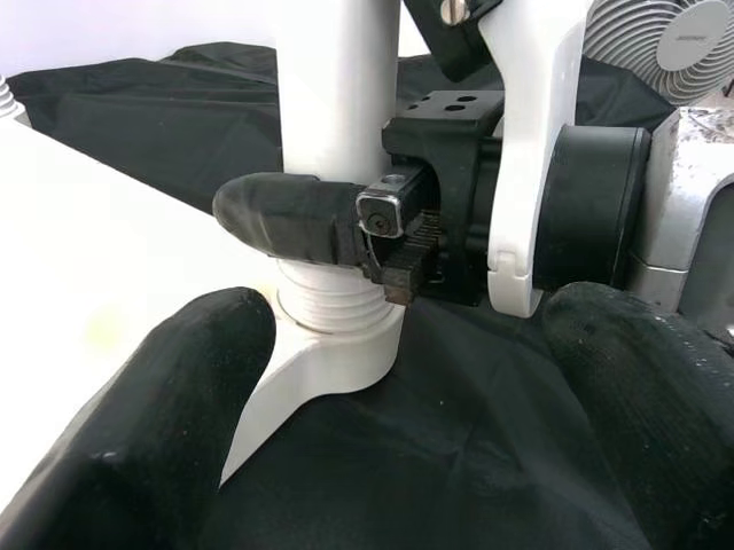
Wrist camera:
Quick one: depth of the point at [474, 187]? -> 4.4 inches
Is the camera closer to the point at [575, 183] than to the point at [163, 403]? (yes/no) -> no
Where along the depth axis is the point at [310, 478], counting from the camera? -> 8.0 inches
Less than 1.9 inches from the camera: is that where the point at [671, 150] is? (yes/no) -> no
Please give distance of the point at [474, 187] from the point at [163, 403]. -> 3.2 inches
How far back from the point at [642, 224] is the point at [284, 194] along the optical axis? -> 1.5 inches
how far is it the point at [310, 478] to the point at [671, 150] -> 7.1 inches
